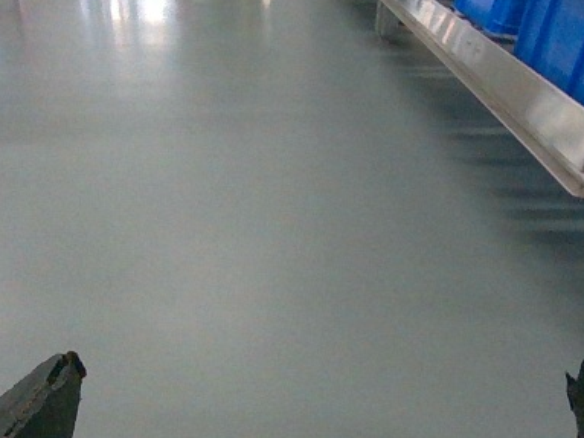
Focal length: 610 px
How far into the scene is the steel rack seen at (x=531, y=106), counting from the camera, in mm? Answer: 958 mm
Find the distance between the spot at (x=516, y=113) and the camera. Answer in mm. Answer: 1003 mm
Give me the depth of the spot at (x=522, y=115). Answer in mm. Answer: 984 mm
